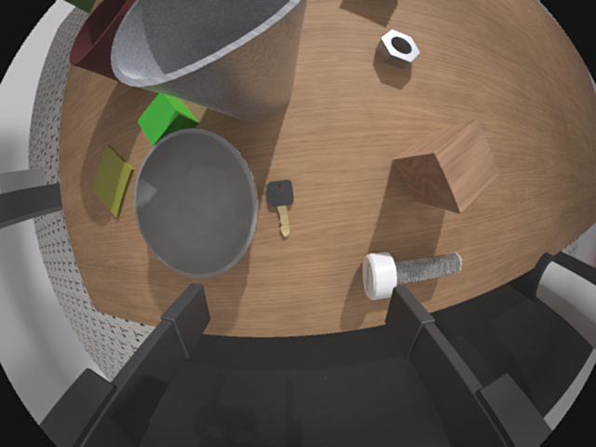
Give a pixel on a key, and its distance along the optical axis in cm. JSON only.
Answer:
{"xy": [281, 200], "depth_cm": 16.1}

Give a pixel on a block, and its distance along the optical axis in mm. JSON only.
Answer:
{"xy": [166, 118], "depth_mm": 120}

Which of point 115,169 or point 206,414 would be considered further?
point 206,414

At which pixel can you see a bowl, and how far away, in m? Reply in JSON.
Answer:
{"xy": [196, 203], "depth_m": 0.164}

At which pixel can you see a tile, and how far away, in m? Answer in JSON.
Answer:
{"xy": [113, 180], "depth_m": 0.161}

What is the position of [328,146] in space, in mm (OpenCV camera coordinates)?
(24, -61, 153)

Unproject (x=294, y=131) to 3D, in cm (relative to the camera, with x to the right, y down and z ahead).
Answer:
(-0.3, -7.3, 15.1)

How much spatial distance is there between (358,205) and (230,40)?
0.550ft

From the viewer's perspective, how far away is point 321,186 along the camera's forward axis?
16.0cm

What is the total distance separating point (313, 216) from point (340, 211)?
22mm

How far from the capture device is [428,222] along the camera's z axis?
0.531 ft

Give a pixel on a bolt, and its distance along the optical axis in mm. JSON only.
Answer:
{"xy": [404, 271], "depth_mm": 146}

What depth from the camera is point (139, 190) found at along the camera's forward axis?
0.133 meters

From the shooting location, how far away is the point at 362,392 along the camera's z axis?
1.013 feet

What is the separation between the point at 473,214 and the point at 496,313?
55.6 centimetres

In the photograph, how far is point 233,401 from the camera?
31.0 centimetres

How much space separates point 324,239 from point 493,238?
0.206 meters

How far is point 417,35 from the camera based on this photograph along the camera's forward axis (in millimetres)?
118

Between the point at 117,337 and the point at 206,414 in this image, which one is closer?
the point at 206,414

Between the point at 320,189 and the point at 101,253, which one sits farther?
the point at 101,253

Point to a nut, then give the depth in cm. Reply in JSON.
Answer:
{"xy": [399, 44], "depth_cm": 11.9}

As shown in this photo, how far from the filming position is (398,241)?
6.59 inches

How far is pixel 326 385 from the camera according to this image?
347 mm
